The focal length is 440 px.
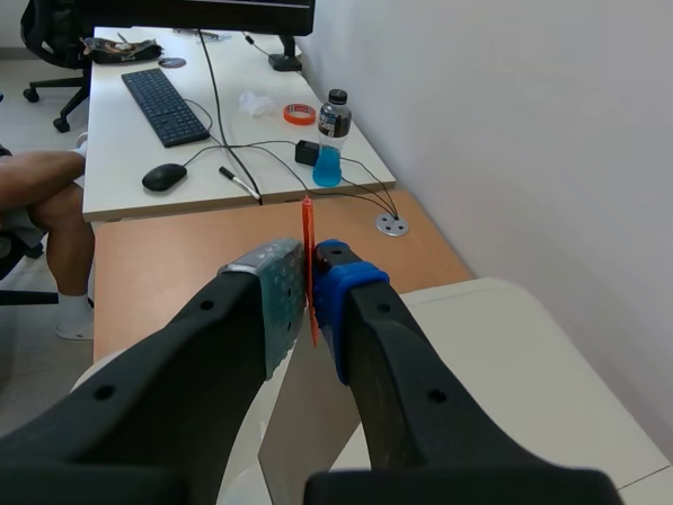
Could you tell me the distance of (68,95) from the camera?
2559 millimetres

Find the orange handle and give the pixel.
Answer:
(308, 220)

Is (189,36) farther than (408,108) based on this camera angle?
Yes

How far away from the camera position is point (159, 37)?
1531 mm

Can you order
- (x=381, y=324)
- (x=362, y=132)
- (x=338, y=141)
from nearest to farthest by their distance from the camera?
(x=381, y=324) → (x=338, y=141) → (x=362, y=132)

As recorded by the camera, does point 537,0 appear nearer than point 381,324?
No

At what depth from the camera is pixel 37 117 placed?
2359mm

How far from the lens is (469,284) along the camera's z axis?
572 mm

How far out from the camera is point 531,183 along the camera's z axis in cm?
71.6

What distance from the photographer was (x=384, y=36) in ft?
3.535

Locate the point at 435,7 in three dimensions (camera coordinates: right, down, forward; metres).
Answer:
(0.201, -0.498, 0.875)

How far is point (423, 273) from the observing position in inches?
34.96

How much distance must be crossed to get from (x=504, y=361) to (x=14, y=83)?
3125 millimetres

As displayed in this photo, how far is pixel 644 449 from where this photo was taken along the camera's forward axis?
1.427ft

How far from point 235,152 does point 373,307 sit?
105.7 cm

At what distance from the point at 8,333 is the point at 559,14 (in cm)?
178.0

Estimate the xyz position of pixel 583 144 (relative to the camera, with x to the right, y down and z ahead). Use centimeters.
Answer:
(35.3, -15.4, 61.3)

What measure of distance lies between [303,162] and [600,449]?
849 mm
